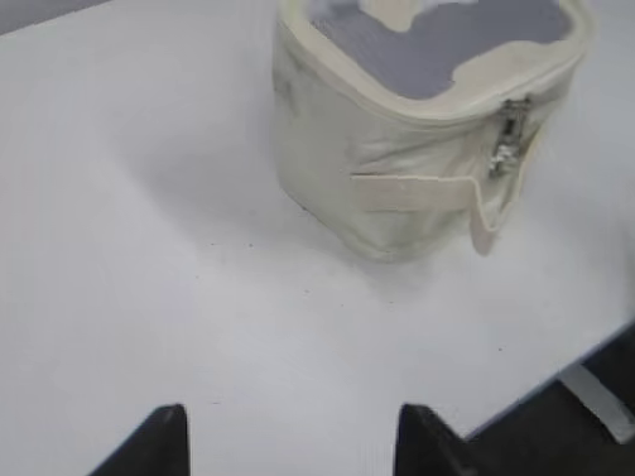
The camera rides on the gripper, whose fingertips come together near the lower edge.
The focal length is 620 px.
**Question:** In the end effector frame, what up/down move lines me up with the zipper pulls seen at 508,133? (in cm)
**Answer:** 2.5 up

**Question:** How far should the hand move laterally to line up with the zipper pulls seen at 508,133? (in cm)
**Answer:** 13.4 right

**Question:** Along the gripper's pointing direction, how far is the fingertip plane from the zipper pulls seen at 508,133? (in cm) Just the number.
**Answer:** 28.3

